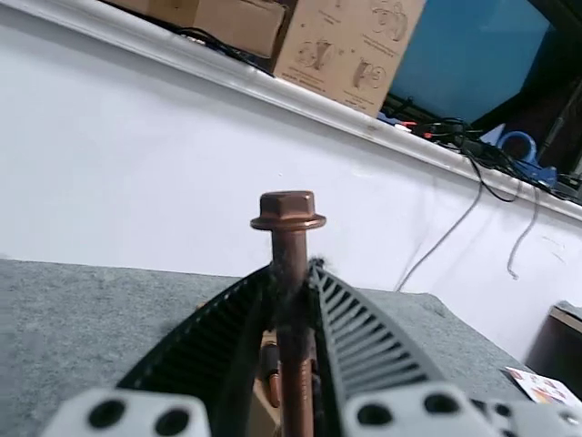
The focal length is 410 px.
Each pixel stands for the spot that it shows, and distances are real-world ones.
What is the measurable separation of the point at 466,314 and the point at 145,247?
2.252ft

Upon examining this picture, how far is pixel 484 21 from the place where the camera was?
2.908 feet

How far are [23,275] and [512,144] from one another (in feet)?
2.774

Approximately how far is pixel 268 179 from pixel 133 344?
0.262 meters

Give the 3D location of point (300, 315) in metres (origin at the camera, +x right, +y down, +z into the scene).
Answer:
(0.003, 0.030, 0.129)

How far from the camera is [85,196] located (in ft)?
1.436

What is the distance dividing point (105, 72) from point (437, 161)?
480 mm

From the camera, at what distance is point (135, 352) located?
0.357 m

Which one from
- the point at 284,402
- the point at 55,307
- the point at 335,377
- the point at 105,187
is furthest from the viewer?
the point at 105,187

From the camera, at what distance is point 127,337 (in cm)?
37.3

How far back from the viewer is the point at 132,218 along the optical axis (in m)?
0.472

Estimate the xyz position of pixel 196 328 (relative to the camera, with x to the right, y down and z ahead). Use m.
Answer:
(-0.024, 0.028, 0.106)

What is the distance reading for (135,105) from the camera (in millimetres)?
424

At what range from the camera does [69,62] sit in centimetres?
38.2

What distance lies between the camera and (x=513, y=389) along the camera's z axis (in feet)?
1.805

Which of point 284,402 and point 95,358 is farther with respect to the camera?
point 95,358

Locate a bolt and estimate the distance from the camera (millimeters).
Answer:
(288, 218), 126 millimeters

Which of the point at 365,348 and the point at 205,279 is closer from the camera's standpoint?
the point at 365,348
